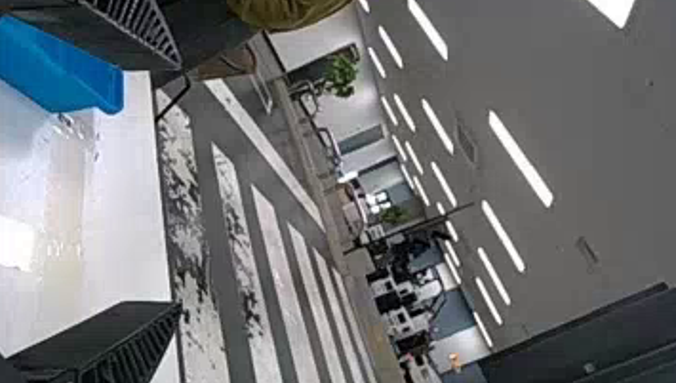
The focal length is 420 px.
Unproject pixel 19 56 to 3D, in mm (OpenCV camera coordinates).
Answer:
(-323, -138, 408)

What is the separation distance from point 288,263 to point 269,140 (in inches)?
91.21

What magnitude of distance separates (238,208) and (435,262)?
25.097 feet

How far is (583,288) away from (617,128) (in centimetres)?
227.9

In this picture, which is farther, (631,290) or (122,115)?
(631,290)

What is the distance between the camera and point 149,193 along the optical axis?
0.641m

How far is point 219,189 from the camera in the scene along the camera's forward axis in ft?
10.323

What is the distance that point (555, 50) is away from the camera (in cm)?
319.6

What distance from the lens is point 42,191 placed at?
433mm

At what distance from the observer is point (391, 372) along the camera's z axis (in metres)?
7.137

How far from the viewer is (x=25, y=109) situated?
45.6 cm

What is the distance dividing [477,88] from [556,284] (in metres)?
2.605

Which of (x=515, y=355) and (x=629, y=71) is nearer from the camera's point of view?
(x=515, y=355)

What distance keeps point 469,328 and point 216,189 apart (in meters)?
9.568

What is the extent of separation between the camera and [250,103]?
562.9 cm

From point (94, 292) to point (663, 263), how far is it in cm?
359.9

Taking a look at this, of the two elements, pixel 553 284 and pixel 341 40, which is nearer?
pixel 553 284

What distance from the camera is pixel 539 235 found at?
16.456 feet

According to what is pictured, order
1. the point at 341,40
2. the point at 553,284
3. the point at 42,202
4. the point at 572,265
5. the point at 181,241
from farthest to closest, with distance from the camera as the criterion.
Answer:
the point at 341,40
the point at 553,284
the point at 572,265
the point at 181,241
the point at 42,202

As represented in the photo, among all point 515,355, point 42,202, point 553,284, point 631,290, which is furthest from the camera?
point 553,284

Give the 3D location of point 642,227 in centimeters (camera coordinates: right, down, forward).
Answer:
(220.1, 26.1, 300.2)

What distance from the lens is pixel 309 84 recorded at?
835.2cm

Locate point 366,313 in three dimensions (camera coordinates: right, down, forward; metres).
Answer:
(0.501, 2.157, 7.377)
